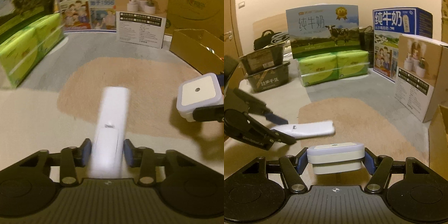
proximity winner the point at (x=171, y=82) vs the long white remote seen at (x=111, y=125): long white remote seen at (x=111, y=125)
distance between the point at (x=78, y=63) and the point at (x=112, y=105) (cm): 15.5
which nearer the point at (x=194, y=143) vs the point at (x=78, y=63): point at (x=194, y=143)
d(the point at (x=23, y=122), the long white remote seen at (x=111, y=125)) (cm): 14.8
the point at (x=23, y=122) depth estimate (cm): 18.7
